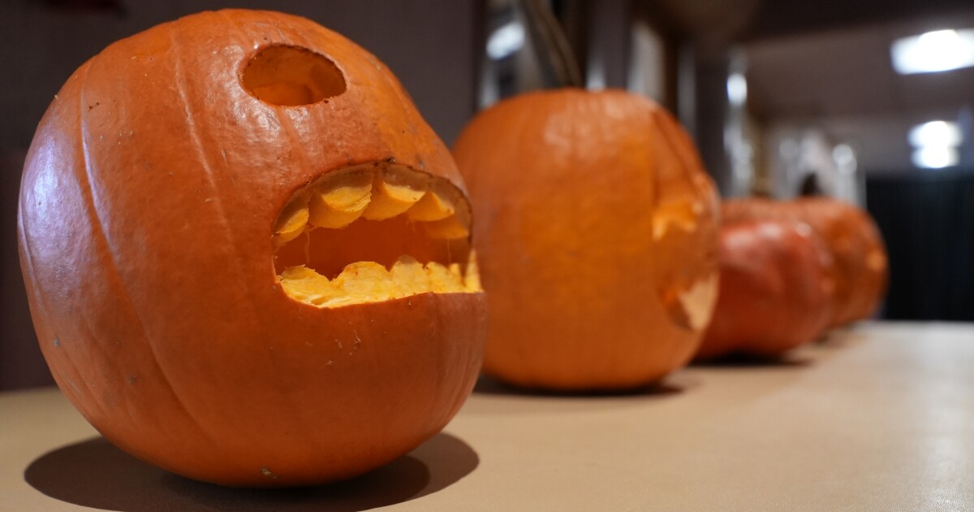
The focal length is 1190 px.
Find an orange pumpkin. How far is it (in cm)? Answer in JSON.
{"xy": [248, 253], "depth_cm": 68.8}
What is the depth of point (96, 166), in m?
0.71
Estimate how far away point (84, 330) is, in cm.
69.9
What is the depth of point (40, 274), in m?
0.72
